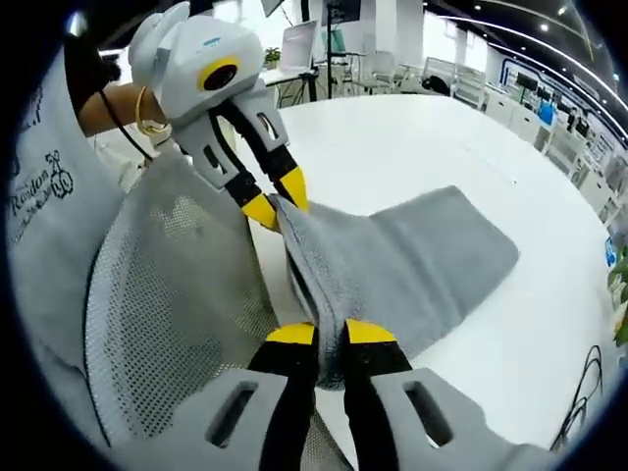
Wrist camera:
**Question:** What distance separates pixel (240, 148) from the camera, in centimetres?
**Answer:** 47.9cm

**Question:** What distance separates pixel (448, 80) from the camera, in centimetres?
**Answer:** 188.6cm

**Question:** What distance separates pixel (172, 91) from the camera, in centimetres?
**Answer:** 7.7cm

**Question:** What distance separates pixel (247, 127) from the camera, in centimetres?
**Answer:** 14.8cm

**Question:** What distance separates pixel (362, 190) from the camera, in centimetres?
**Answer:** 33.8cm

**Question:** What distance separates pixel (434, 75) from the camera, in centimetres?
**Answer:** 197.6cm

